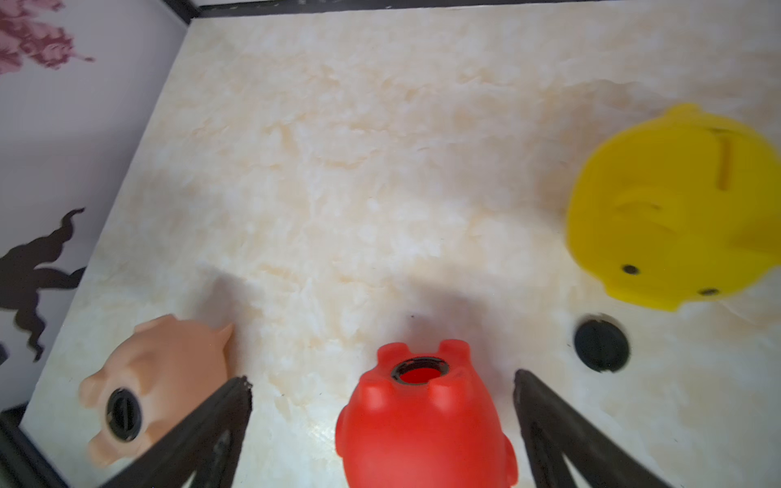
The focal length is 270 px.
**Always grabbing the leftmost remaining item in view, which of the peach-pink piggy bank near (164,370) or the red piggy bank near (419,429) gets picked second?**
The red piggy bank.

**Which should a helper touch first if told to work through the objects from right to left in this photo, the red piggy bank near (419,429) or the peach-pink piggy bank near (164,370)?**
The red piggy bank.

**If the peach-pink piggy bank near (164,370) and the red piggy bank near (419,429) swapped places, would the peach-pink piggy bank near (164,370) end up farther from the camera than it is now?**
No.

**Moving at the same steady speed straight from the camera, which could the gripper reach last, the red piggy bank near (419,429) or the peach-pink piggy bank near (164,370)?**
The peach-pink piggy bank.

